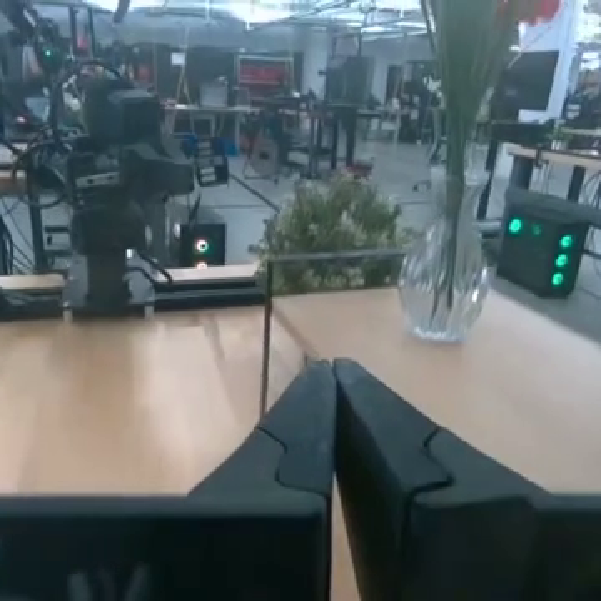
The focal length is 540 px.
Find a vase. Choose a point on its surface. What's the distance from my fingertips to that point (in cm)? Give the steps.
Where the fingertips would meet: at (332, 390), depth ≈ 10.9 cm
Vase: at (444, 284), depth ≈ 35.7 cm
Forward = object depth - fingertip depth = 35.7 - 10.9 = 24.8 cm
Right of the fingertips ≈ 9.8 cm
Down from the fingertips ≈ -2.7 cm
Total distance = √(forward² + right² + down²) = √(24.8² + 9.8² + (-2.7)²) = 26.8 cm
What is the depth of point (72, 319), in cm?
72.5
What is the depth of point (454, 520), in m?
0.052
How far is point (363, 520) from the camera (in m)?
0.081
